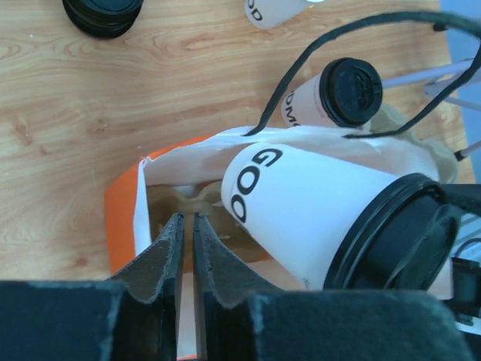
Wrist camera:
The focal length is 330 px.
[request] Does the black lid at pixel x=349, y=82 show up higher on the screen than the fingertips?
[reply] yes
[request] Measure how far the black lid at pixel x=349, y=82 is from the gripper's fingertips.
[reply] 14.0in
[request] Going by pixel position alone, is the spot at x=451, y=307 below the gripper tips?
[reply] yes
